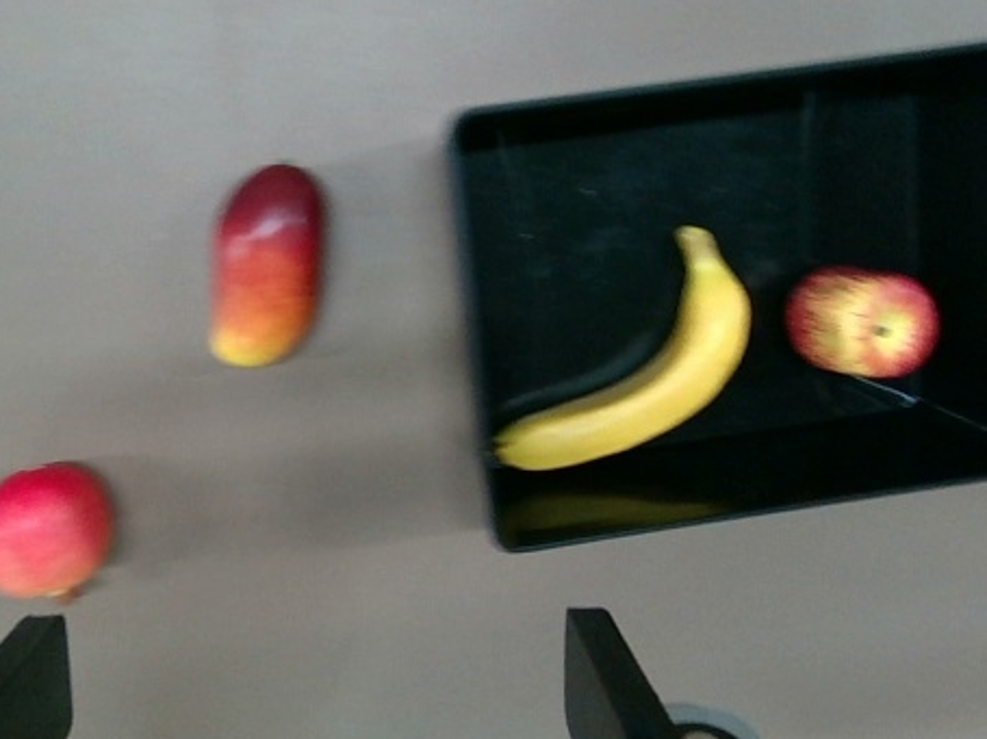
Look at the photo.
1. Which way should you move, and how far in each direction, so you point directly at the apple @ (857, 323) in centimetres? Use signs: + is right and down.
[29.0, -2.7]
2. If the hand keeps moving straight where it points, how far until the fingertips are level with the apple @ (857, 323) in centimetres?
32.5
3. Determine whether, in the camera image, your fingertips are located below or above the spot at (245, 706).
above
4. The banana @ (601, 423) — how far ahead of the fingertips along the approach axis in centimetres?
34.9
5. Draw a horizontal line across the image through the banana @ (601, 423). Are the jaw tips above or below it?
below
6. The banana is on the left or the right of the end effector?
right
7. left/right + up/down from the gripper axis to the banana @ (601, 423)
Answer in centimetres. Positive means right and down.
[14.8, 3.7]
